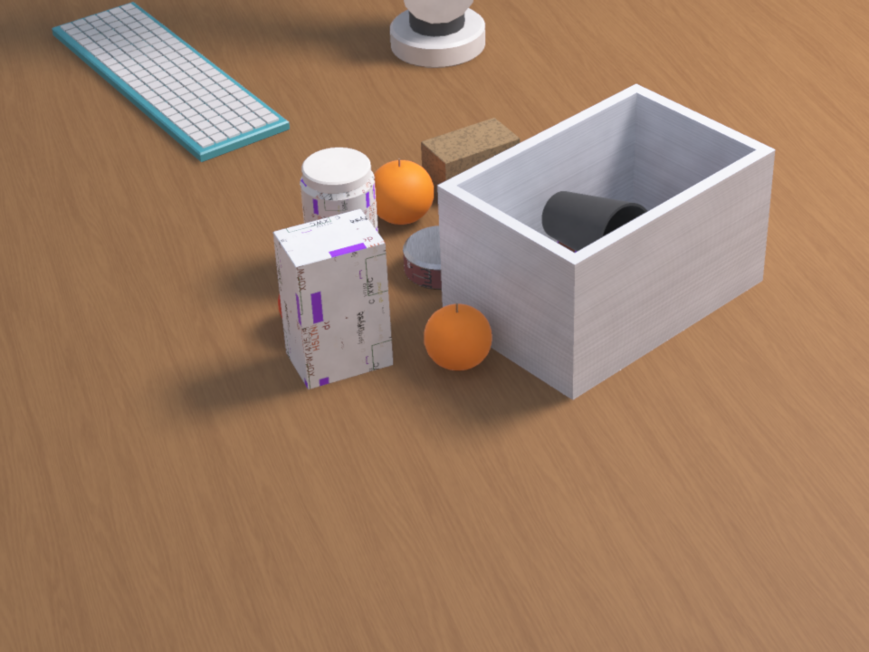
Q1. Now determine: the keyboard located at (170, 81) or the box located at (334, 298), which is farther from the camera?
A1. keyboard

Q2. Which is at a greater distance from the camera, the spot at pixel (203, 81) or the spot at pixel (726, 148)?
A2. spot at pixel (203, 81)

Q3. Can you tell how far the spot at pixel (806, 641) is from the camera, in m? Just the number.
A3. 1.52

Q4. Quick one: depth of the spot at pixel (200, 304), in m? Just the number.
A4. 1.95

